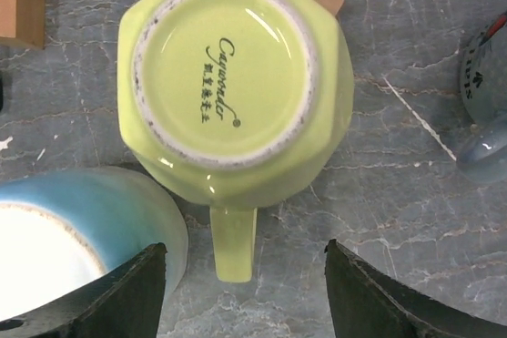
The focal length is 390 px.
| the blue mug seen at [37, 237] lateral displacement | Left by 7 cm. |
